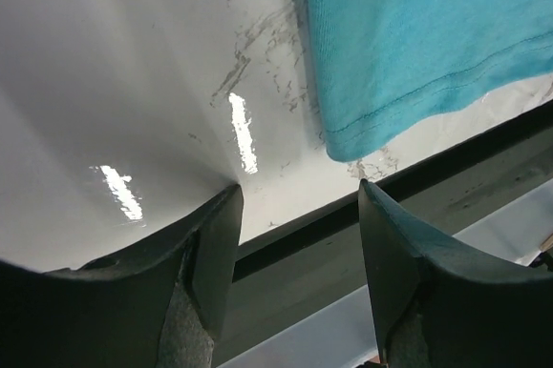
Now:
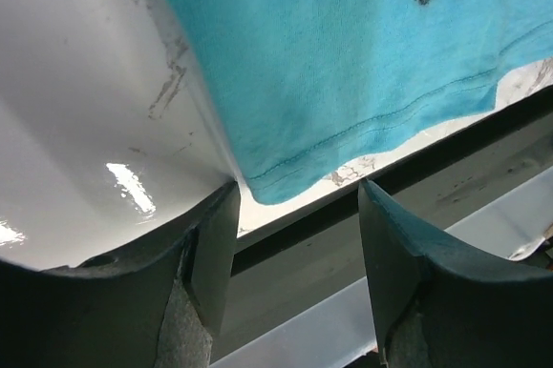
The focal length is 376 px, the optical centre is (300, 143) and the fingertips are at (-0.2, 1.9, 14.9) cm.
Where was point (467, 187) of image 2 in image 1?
[477, 193]
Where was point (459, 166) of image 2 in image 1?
[471, 172]
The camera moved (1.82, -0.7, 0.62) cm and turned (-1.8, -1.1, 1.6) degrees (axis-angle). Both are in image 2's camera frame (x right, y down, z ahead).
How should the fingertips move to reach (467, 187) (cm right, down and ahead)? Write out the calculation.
Same point in image 1: (477, 193)
Lens distortion: small
Without the rotation = (477, 193) rotated by (1.8, 1.1, -1.6) degrees = (486, 176)
Parallax in x = 486 - 467 = 19 px
Pixels from centre = 486 - 300 = 186 px
Depth = (focal length · move right - pixels from centre · move ahead) / parallax = (376 · 1.82 - 186 · 0.62) / 19 = (684.32 - 115.32) / 19 = 569 / 19 = 29.9 cm
Right of the camera = (x - centre x) · depth / focal length = (467 - 300) · 29.9 / 376 = 13.3 cm
Down from the camera = (y - centre y) · depth / focal length = (187 - 143) · 29.9 / 376 = 3.5 cm
From the fingertips = (right, down, depth) - fingertips = (13.3, 3.5, 29.9) - (-0.2, 1.9, 14.9) = (13.5, 1.6, 15.0) cm
Between the fingers? no
